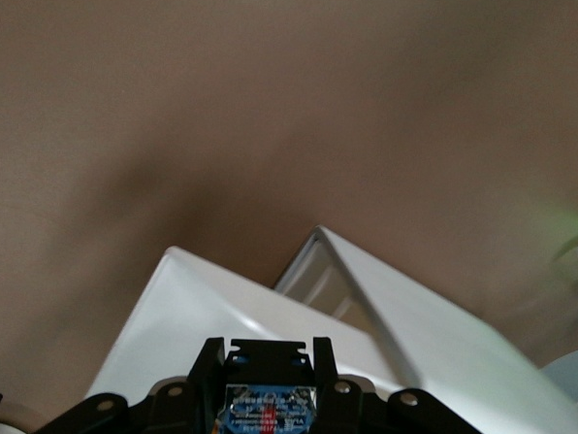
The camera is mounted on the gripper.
Question: Depth reading at the white drawer at (222, 316)?
A. 0.062 m
B. 0.226 m
C. 0.118 m
Answer: B

Question: Let me know the depth of pixel (371, 348).
A. 0.394 m
B. 0.271 m
C. 0.836 m
D. 0.574 m
Answer: B

Question: Order pixel (259, 397) and pixel (276, 52) by distance to the camera: which is closest?
A. pixel (259, 397)
B. pixel (276, 52)
Answer: A

Question: Judge whether pixel (278, 27) lies more than 0.2 m away from the camera.
A. Yes
B. No
Answer: A

Question: Which is closer: pixel (432, 290), pixel (241, 73)?
A. pixel (241, 73)
B. pixel (432, 290)
Answer: A

